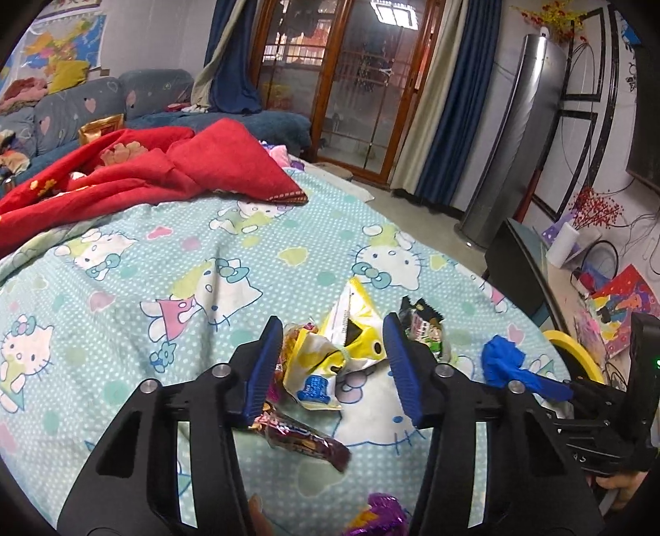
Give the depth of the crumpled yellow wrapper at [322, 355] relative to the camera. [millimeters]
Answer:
151 mm
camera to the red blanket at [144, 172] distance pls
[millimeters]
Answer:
280 mm
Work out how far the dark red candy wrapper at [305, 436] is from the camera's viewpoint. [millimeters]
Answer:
124 mm
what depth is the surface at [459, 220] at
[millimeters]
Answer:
2058 mm
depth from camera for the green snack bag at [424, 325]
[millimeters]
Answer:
204 mm
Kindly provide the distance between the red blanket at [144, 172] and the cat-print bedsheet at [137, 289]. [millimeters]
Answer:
205 mm
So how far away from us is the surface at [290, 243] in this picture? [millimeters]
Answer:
293 mm
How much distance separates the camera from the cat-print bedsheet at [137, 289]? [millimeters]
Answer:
183 mm
